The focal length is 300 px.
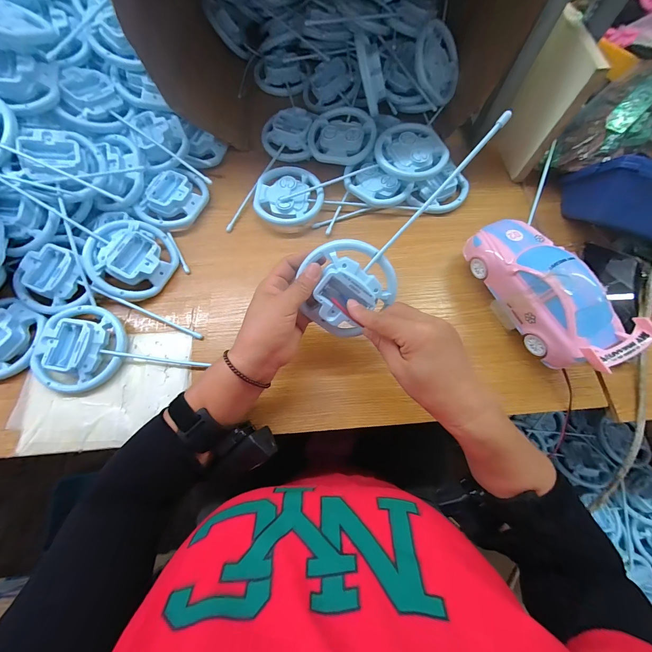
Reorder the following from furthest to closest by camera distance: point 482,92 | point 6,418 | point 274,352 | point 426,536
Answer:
point 482,92
point 6,418
point 274,352
point 426,536

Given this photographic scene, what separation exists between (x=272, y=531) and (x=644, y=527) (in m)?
0.703

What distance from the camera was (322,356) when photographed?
1.238 ft

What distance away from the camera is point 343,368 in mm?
373

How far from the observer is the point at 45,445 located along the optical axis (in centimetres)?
34.0

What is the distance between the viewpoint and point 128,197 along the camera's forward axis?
418 mm

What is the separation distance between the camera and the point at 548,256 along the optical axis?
338 mm

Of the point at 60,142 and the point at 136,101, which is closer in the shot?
the point at 60,142

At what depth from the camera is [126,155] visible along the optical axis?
16.25 inches

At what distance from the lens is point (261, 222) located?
45.2cm

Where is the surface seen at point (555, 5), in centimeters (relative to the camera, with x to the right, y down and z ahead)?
(26.9, -37.5, 34.7)

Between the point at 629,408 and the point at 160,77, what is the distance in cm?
73.4

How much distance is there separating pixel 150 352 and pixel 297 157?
0.369 m

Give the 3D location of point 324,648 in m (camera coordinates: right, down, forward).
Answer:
(-0.001, 0.163, 0.150)

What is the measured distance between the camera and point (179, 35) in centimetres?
43.5

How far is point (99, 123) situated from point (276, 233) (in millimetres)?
292

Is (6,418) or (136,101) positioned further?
(136,101)

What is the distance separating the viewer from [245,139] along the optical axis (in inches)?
19.79

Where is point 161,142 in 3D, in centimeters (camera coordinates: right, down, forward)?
(-23.8, -26.6, 42.9)

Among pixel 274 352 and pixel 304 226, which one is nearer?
pixel 274 352

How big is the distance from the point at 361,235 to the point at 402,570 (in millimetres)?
388

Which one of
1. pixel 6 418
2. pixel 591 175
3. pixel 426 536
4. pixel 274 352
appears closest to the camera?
pixel 426 536
